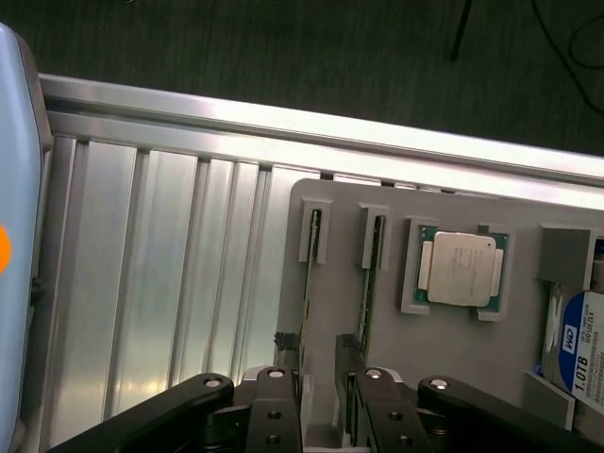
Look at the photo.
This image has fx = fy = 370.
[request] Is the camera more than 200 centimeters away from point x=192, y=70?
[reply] nope
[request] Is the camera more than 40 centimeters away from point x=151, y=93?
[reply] nope
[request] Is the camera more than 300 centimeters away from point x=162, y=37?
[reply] nope
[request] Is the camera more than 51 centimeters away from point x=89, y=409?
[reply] nope
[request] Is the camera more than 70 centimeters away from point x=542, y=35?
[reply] yep
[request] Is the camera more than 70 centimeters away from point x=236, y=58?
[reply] yep
